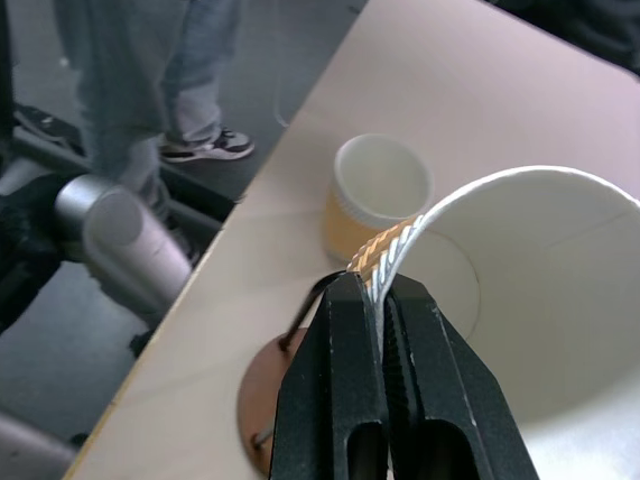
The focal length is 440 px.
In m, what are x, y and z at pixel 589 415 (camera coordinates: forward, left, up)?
(0.106, -0.065, -0.043)

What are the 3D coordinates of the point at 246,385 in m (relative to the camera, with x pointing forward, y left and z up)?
(0.292, 0.049, -0.096)

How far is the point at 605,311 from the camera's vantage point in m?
0.11

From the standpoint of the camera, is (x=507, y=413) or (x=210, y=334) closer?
(x=507, y=413)

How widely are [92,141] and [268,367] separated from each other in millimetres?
779

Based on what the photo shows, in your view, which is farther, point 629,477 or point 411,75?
point 411,75

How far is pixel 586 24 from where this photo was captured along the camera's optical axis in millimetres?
923

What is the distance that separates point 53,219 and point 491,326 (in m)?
0.42

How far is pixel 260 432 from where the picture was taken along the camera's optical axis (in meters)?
0.28

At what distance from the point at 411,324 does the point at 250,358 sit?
9.91 inches

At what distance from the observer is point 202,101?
1010 millimetres

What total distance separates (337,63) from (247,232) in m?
0.24

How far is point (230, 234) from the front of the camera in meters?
0.34

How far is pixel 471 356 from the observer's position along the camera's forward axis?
0.225 feet

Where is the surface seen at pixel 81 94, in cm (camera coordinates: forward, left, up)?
(78.2, 43.0, 26.2)

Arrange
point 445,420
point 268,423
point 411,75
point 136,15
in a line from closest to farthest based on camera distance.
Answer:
point 445,420 → point 268,423 → point 411,75 → point 136,15

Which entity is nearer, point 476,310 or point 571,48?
point 476,310

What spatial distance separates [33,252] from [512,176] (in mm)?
406

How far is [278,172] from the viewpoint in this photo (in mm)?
385

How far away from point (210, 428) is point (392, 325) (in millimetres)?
245

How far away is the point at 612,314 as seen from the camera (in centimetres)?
10.5

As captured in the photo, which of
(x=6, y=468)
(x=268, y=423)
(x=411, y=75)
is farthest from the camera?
(x=411, y=75)

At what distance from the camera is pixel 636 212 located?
0.08 meters
